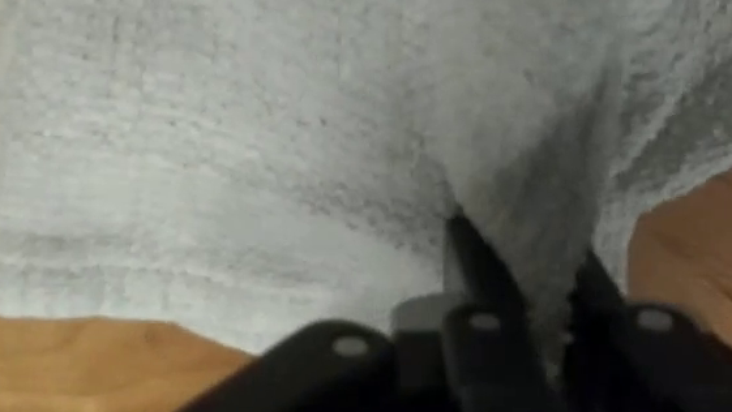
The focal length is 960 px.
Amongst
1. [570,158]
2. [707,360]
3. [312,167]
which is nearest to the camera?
[707,360]

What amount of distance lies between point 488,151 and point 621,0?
0.033 m

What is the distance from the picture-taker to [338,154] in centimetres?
17.6

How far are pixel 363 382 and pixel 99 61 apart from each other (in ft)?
0.296

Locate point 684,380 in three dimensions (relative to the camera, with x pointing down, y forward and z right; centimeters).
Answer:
(2.0, 11.3, 3.7)

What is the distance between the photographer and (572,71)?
0.505 ft

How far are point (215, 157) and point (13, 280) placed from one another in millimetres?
52

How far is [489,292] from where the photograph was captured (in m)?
0.140

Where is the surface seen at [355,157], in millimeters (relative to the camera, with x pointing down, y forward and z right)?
(-9, 175, -2)

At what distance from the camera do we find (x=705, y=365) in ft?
0.394

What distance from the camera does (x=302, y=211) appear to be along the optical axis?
0.185 metres

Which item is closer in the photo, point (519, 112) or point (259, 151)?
point (519, 112)

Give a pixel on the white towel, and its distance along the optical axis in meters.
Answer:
(286,1), 0.168 meters

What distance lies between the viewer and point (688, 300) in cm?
24.1

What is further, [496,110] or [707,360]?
[496,110]

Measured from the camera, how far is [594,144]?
0.153 meters

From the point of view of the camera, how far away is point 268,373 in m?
0.115

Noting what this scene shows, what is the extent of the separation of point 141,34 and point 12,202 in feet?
0.152
